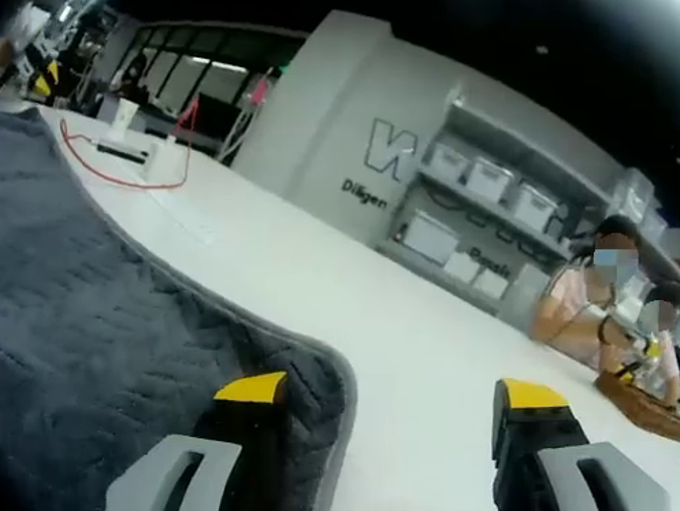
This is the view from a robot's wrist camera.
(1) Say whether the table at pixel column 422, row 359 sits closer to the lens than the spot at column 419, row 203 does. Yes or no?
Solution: Yes
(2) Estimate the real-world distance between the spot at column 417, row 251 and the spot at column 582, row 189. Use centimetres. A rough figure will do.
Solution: Around 142 centimetres, point to point.
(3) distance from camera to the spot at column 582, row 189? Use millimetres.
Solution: I'd say 1590 millimetres.
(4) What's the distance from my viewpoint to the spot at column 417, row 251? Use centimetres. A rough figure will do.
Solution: 210 centimetres from the camera.
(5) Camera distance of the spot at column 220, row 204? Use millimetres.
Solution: 485 millimetres, roughly.
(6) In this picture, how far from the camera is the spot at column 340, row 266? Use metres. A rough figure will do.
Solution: Depth: 0.50 metres.
